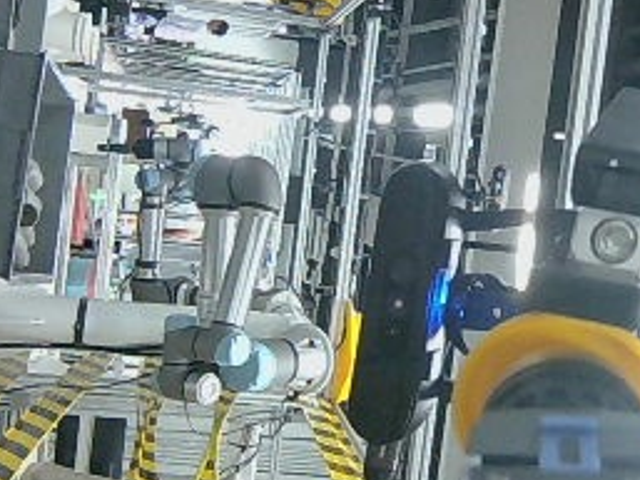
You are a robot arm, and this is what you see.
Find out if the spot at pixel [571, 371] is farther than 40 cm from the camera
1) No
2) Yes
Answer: 1
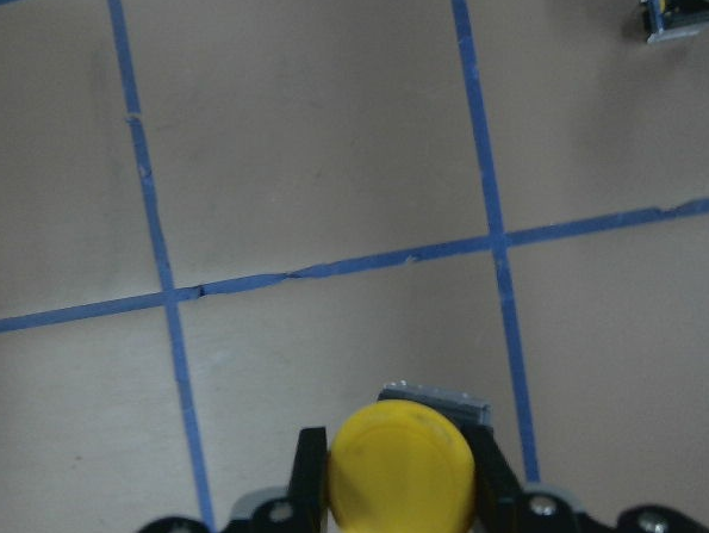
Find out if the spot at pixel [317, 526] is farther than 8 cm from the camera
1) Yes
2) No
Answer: 1
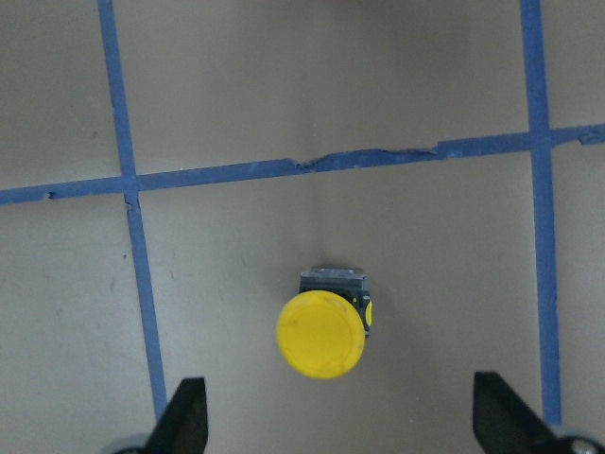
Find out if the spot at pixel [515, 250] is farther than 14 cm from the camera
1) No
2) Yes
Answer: 2
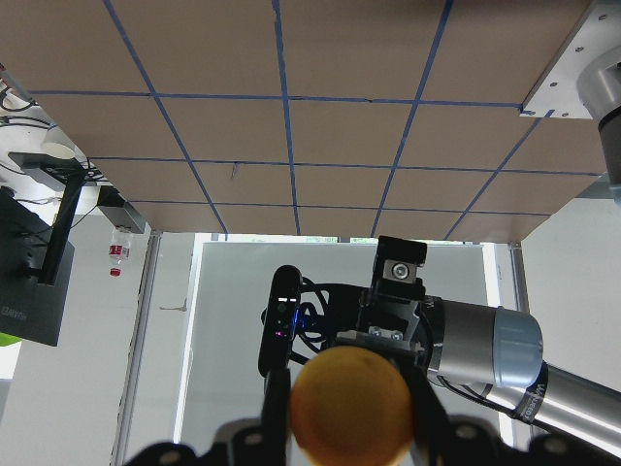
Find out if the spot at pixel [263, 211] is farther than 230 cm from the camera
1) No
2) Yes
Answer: 1
